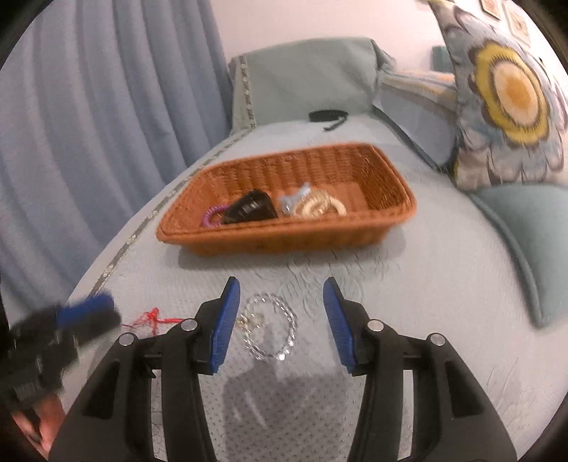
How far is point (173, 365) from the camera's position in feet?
0.18

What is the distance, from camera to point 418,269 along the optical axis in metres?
0.20

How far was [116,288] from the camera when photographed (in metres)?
0.26

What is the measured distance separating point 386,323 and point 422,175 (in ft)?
1.10

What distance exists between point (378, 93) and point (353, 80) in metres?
0.14

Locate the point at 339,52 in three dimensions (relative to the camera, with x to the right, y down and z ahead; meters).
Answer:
(0.285, -0.890, 0.796)

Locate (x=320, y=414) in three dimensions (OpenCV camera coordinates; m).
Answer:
(0.027, 0.132, 0.115)

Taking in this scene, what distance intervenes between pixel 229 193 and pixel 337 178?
186 mm

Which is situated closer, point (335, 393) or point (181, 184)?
point (335, 393)

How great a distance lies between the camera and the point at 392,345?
63 millimetres

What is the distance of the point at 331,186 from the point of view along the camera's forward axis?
32.9 cm

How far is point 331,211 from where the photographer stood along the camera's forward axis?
0.867 ft

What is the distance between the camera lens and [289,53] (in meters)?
0.85

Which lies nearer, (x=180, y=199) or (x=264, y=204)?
(x=264, y=204)

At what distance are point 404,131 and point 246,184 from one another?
50.6 centimetres

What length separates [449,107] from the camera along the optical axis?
304 millimetres

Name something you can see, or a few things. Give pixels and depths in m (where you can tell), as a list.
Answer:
- purple coil tie [211,213]
- clear bead bracelet [271,326]
- orange wicker basket [284,238]
- black clip [250,208]: 0.240 m
- teal cushion [525,227]
- floral pillow [507,92]

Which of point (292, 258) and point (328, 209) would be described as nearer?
point (292, 258)
